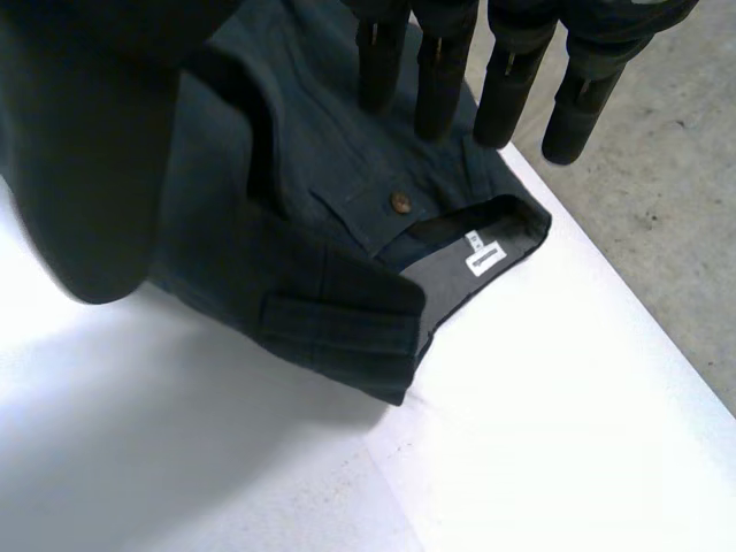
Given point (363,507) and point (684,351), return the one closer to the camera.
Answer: point (363,507)
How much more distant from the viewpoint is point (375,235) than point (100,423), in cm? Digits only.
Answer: 13.7
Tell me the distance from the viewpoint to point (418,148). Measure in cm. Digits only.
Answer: 35.2
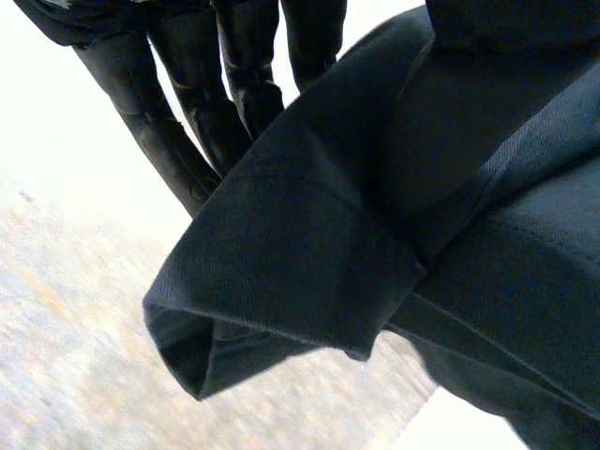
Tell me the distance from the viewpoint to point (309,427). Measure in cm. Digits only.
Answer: 62.7
